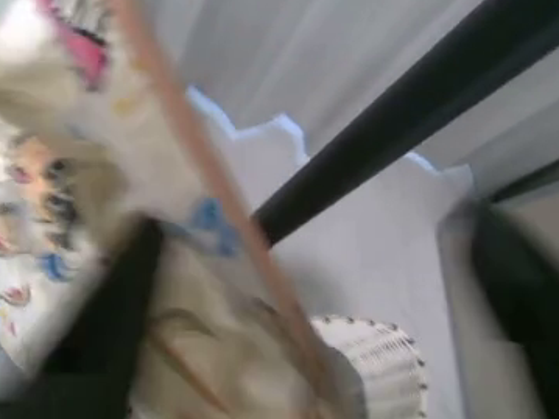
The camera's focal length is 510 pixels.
For the point at (204, 92) versus the point at (436, 5), the deeper object is the point at (204, 92).
For the point at (218, 7) versus the point at (405, 218), the deeper object is the point at (405, 218).
The picture puts the point at (474, 415) at a depth of 4.2 feet.
The distance from the camera to the point at (455, 306) comes out to 4.6 feet.
Straight-line distance, the point at (405, 218) to the point at (204, 92): 2.2 feet.
From the point at (436, 5) to the point at (455, 306) it is 2.8 feet.
